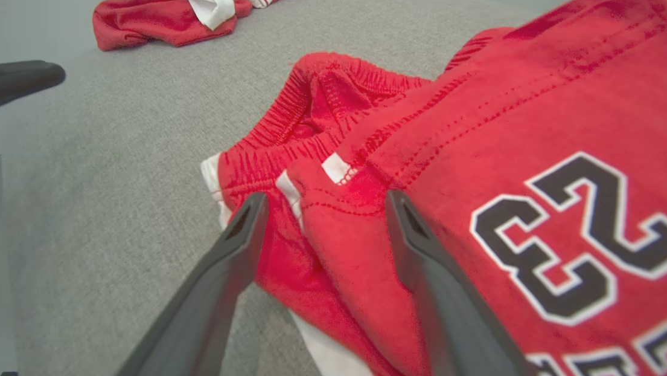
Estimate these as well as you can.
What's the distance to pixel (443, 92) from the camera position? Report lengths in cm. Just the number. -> 12.0
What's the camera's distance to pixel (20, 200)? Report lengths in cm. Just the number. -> 17.8
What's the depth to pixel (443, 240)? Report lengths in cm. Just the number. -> 9.2
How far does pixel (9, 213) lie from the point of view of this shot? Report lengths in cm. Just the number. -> 17.5
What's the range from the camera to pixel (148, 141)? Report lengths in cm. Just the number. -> 18.3
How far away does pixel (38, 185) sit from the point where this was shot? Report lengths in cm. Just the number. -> 18.1
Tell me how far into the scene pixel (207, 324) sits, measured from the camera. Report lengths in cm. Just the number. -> 6.3
